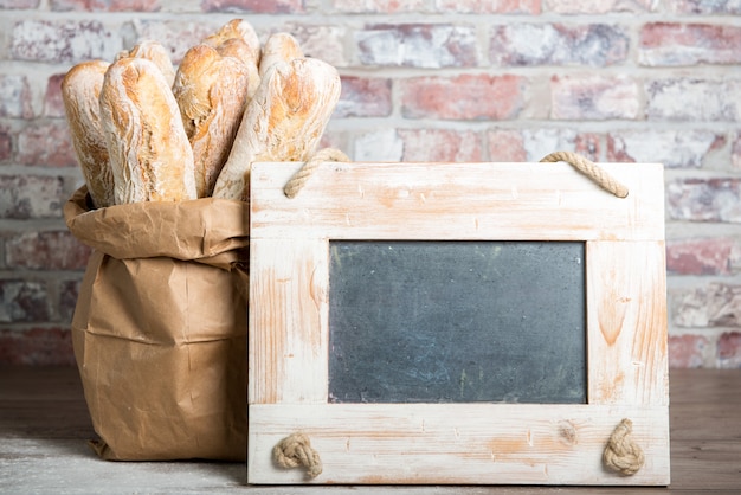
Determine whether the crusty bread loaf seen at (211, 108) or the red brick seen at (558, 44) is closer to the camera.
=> crusty bread loaf
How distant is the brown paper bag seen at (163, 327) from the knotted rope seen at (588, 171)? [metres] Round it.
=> 0.5
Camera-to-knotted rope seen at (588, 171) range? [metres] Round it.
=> 1.2
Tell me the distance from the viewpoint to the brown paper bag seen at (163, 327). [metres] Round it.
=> 1.2
